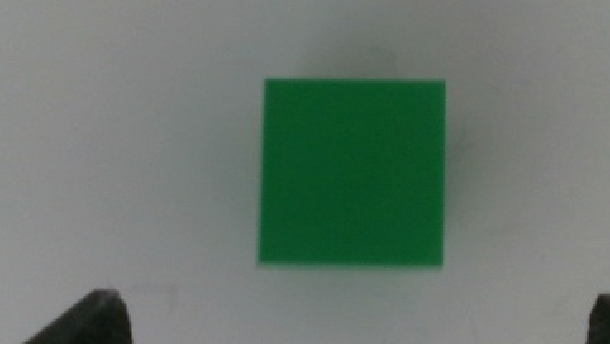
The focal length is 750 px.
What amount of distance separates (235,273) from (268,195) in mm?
58

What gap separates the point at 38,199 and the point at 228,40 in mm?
83

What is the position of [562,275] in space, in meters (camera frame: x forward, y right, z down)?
(0.246, 0.085, 0.034)

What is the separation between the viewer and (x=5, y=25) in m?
0.26

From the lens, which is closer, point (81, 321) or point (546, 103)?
point (81, 321)

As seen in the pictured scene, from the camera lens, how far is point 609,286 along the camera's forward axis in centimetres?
24.6

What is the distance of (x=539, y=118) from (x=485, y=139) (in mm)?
20

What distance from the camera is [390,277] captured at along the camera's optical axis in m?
0.25

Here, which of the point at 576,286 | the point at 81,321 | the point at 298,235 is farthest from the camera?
the point at 576,286

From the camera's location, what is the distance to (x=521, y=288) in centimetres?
24.7

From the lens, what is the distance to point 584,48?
250 mm

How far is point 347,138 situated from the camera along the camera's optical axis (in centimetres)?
20.3

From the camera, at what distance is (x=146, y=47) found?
0.829 feet

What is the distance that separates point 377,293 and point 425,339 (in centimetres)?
2.2

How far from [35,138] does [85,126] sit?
17 millimetres

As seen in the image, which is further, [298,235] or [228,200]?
[228,200]

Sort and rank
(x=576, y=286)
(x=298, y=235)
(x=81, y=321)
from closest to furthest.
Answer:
(x=81, y=321)
(x=298, y=235)
(x=576, y=286)

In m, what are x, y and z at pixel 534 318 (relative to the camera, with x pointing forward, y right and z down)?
(0.246, 0.075, 0.048)

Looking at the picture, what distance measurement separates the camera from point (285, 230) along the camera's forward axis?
0.20 metres

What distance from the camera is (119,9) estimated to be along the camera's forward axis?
25.4 centimetres

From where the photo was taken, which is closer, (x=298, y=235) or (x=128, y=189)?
(x=298, y=235)

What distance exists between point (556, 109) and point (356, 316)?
0.10 meters

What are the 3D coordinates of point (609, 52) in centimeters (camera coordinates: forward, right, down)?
(25.0, 10.2, -4.0)
